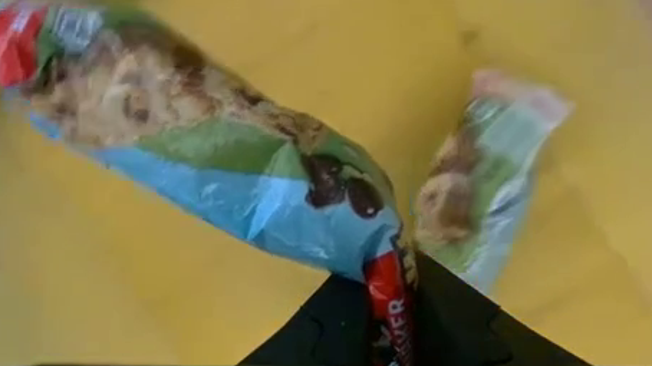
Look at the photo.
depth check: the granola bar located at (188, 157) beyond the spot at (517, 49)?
no
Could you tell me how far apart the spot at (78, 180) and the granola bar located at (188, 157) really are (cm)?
12.7 centimeters
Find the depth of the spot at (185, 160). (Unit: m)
0.078 meters
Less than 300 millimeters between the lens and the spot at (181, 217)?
yes
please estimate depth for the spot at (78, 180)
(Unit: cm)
18.1 centimeters
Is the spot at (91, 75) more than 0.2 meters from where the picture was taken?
no
